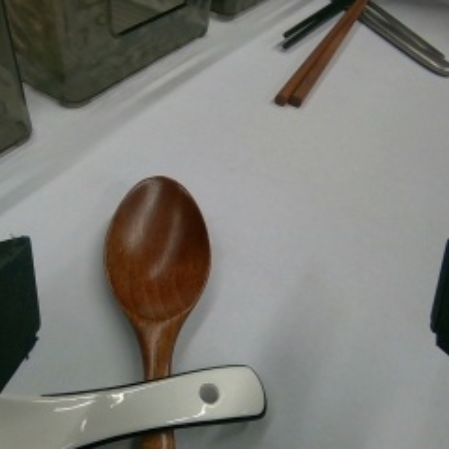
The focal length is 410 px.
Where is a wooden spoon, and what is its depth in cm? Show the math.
Position in the image: (158, 257)
Opposite edges: (115, 292), (210, 258)
Size in the image = sqrt((210 - 115)**2 + (292 - 258)**2) = 101 px
Actual size ~ 4.0 cm
Distance = focal length * actual size / size in the image = 410 * 4.0 / 101 = 16.2 cm
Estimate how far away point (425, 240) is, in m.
0.200
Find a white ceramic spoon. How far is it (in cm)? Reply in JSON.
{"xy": [216, 395], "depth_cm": 12.6}
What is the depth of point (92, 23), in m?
0.215
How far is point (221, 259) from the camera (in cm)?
17.9
